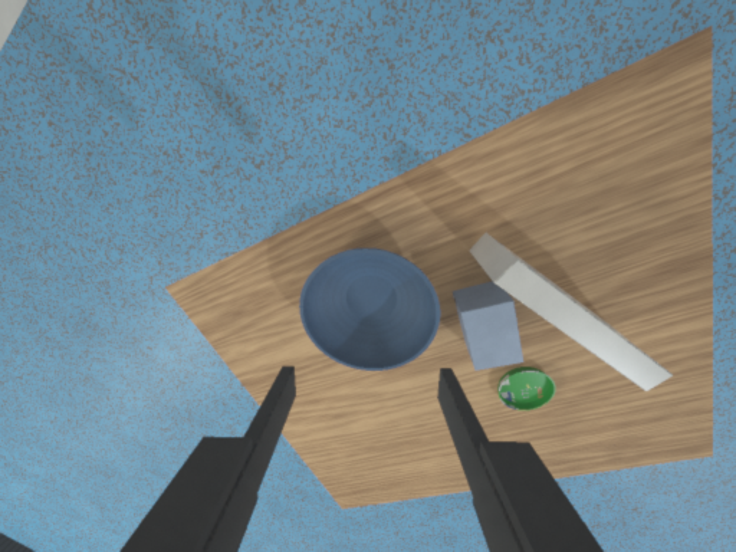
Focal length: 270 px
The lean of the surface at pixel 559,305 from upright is 90°.
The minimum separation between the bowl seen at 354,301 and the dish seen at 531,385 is 10.6 centimetres.
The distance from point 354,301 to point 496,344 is 13.6 centimetres.
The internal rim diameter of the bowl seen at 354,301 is 12.0 centimetres.
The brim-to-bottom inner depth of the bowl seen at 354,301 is 3.3 centimetres.
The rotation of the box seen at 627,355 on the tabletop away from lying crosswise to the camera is 34°.
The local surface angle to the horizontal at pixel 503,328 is 0°.
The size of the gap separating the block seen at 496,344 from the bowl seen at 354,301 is 1.6 centimetres.
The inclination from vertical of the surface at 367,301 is 90°.
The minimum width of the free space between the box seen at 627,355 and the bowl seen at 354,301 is 4.0 centimetres.
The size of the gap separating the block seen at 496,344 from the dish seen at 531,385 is 4.2 centimetres.
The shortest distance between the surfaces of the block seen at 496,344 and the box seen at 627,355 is 0.7 centimetres.
